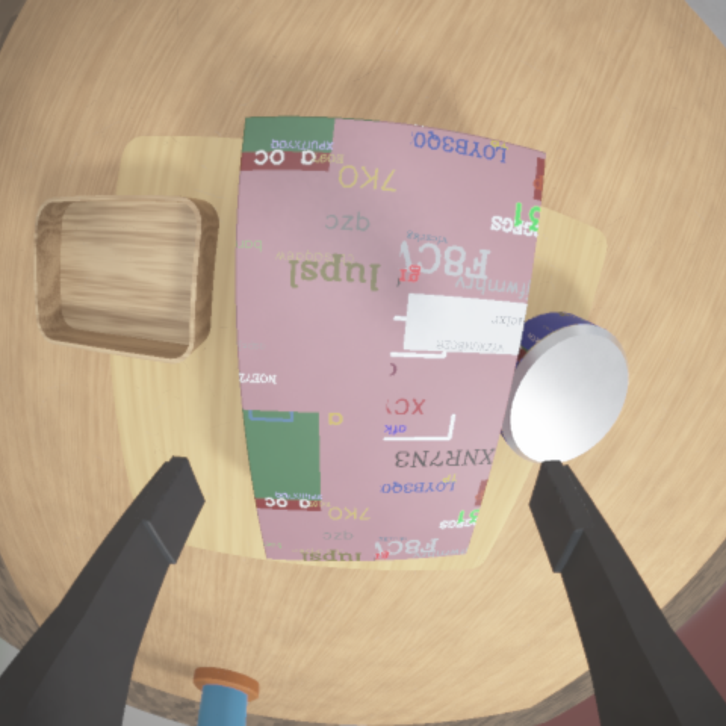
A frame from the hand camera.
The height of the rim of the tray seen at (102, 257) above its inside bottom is 2cm.
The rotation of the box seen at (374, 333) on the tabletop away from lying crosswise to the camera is 87 deg.
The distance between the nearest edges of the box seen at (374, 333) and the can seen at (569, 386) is 1cm.
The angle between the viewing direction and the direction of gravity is 21 deg.
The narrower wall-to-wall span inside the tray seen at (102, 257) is 7cm.
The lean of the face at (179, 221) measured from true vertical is 90 deg.
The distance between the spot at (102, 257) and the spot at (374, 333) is 16cm.
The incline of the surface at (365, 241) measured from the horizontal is 0 deg.
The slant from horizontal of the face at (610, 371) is 0 deg.
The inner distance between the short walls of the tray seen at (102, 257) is 10cm.
